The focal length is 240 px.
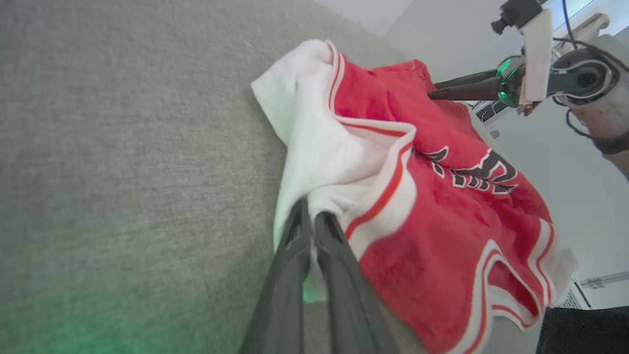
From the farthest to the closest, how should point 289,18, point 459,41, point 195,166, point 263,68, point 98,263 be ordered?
point 459,41
point 289,18
point 263,68
point 195,166
point 98,263

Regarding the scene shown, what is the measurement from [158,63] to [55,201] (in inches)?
2.71

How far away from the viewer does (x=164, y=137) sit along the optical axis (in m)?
0.09

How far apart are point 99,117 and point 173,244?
0.05 m

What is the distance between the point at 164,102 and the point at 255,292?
0.08m

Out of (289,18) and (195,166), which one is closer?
(195,166)

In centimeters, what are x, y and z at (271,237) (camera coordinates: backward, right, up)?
(-9.2, -1.6, -2.6)

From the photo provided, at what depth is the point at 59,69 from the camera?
81mm

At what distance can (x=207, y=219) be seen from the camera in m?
0.08

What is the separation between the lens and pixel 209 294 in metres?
0.07

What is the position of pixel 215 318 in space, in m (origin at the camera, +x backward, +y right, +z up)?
(-0.071, -0.029, -0.045)

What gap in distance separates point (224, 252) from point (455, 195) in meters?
0.18

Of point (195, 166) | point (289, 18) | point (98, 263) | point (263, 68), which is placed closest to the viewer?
point (98, 263)

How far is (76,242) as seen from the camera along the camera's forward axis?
0.203 ft

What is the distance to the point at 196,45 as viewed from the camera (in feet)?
0.40

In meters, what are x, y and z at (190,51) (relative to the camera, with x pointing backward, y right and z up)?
(-0.118, -0.060, 0.058)

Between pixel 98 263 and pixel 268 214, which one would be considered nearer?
pixel 98 263

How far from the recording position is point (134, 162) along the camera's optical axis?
79 millimetres

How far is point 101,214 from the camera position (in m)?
0.07

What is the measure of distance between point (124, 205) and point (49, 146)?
0.03m

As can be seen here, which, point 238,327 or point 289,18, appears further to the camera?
point 289,18

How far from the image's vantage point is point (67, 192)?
0.215ft

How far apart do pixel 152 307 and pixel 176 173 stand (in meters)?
0.04
